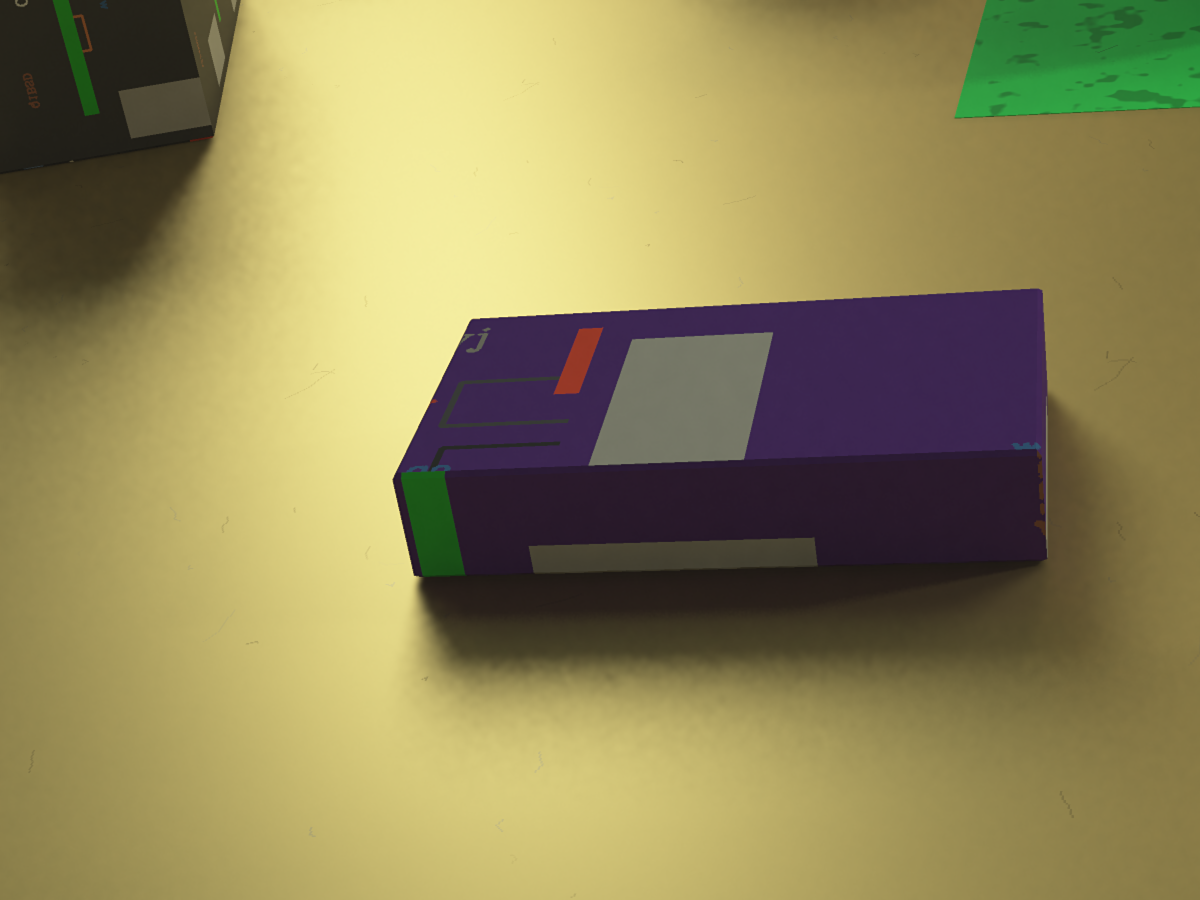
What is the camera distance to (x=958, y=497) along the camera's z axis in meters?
0.337

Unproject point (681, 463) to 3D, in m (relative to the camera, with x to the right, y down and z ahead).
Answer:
(0.013, 0.002, 0.343)

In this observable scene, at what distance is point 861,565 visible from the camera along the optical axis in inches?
13.66

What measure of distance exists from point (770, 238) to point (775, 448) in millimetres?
126

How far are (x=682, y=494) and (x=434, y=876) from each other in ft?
0.259

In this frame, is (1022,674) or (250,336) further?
(250,336)

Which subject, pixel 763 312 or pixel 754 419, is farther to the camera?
pixel 763 312

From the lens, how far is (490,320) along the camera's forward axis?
39.8 centimetres

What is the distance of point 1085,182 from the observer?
0.461 metres

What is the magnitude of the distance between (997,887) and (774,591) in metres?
0.078

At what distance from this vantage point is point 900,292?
429mm

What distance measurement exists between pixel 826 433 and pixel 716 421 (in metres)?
0.019

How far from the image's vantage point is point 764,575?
349mm

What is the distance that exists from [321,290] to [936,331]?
156 mm

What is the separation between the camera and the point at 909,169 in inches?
18.93

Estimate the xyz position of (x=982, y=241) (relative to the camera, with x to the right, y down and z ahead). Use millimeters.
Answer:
(78, -43, 444)

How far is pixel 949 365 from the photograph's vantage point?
0.357 m

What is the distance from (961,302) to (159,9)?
0.844ft

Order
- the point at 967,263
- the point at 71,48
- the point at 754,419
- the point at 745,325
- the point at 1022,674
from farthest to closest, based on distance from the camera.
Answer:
the point at 71,48 → the point at 967,263 → the point at 745,325 → the point at 754,419 → the point at 1022,674

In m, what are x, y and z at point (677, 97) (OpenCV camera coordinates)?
(0.019, -0.088, 0.541)

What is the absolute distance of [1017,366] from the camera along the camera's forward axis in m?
0.354

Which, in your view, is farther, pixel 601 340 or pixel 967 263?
pixel 967 263

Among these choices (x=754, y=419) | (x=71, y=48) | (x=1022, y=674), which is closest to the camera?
(x=1022, y=674)
